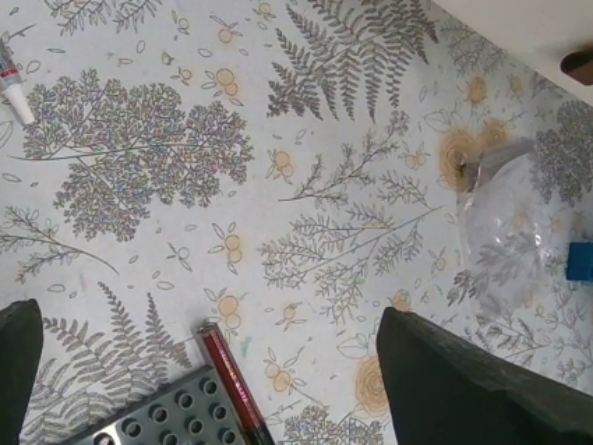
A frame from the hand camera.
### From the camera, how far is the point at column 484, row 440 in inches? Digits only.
3.7

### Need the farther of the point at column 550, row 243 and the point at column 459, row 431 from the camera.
point at column 550, row 243

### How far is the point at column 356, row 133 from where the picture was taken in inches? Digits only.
15.9

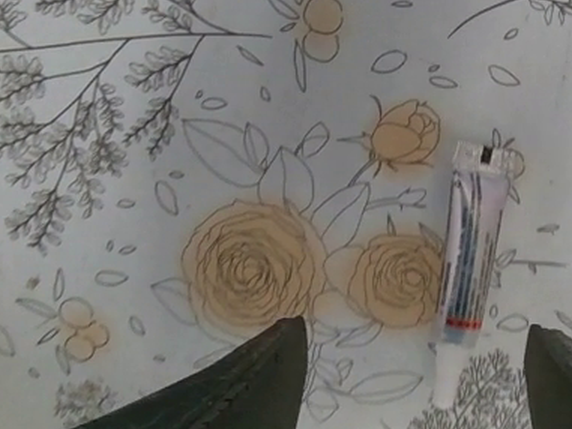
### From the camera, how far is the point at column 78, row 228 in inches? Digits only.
7.6

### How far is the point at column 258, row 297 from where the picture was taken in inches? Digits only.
7.2

